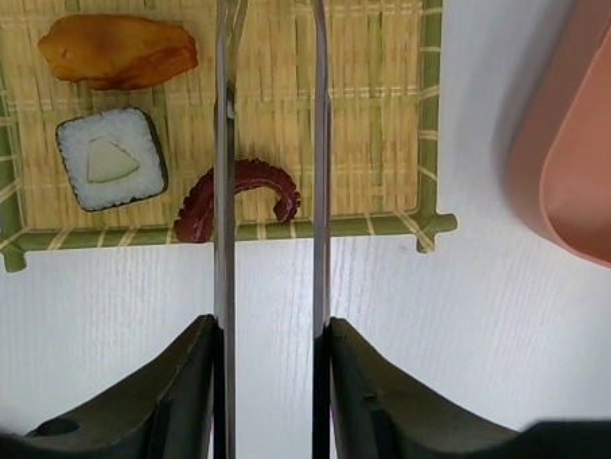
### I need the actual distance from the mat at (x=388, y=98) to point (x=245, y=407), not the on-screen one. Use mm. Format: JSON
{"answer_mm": 184}

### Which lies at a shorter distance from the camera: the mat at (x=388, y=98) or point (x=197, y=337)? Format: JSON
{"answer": "point (x=197, y=337)"}

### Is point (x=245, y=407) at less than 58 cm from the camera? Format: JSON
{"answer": true}

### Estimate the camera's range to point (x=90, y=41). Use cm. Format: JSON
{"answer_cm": 22.7}

